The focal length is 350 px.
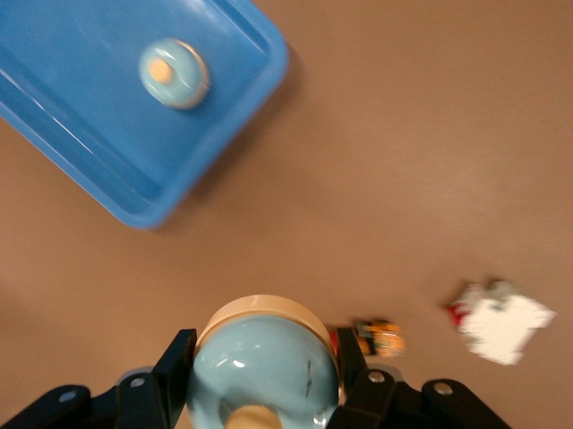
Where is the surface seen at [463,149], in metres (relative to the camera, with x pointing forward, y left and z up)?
(0.349, -0.177, 0.067)

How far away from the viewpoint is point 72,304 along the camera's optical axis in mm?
463

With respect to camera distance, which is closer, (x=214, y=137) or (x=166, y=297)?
(x=214, y=137)

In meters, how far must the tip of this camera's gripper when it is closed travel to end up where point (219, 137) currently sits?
0.237

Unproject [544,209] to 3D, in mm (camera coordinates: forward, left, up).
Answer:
(354, -264, 7)

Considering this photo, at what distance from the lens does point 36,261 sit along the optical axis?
0.452 meters

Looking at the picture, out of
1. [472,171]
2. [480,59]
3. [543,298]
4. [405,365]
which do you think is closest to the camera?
[480,59]

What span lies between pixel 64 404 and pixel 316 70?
13.10 inches

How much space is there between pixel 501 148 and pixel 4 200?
58.1cm

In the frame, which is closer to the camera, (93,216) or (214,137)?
(214,137)

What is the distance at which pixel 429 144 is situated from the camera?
13.84 inches

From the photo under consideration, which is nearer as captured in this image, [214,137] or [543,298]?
[214,137]

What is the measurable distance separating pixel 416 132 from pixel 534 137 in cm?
11.3

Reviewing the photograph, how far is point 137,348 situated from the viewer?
1.539ft

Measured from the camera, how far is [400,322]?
408 millimetres

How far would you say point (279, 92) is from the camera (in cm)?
35.7

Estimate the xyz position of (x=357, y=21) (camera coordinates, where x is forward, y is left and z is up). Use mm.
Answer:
(330, -66, 187)

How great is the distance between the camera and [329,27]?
0.335 m

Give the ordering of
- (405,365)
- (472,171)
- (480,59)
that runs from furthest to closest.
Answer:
(405,365) > (472,171) > (480,59)

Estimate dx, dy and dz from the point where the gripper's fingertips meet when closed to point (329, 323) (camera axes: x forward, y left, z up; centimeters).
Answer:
(25.8, -6.0, -7.2)

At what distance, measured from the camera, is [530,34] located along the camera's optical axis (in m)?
0.315

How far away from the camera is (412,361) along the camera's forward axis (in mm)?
420

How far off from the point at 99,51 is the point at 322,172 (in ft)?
0.890

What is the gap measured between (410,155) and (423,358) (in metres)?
0.246

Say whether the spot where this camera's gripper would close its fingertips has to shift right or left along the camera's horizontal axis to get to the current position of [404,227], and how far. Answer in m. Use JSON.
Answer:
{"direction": "right", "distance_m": 0.137}

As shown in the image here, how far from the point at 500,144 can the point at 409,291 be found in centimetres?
18.3

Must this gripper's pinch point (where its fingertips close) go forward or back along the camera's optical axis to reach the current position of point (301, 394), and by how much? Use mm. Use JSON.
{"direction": "back", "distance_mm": 46}
